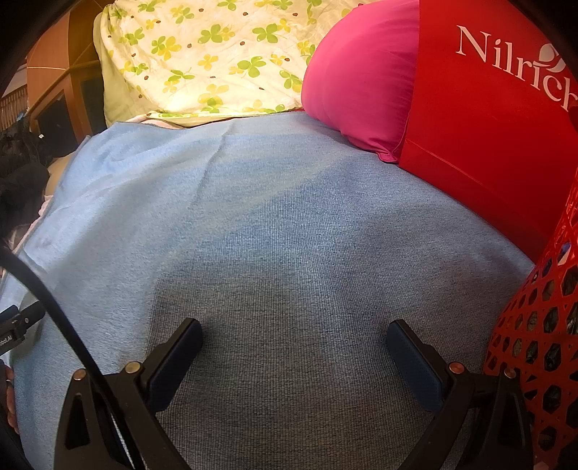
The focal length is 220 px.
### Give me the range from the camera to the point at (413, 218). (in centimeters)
Somewhere near 17.2 centimeters.

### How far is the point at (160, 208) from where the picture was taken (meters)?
0.193 meters.

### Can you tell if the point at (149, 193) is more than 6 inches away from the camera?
yes

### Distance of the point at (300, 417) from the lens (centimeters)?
Roughly 8.0 centimeters from the viewpoint.

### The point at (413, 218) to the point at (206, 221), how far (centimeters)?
Estimated: 17.5 centimeters.

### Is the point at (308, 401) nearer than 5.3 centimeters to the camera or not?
no

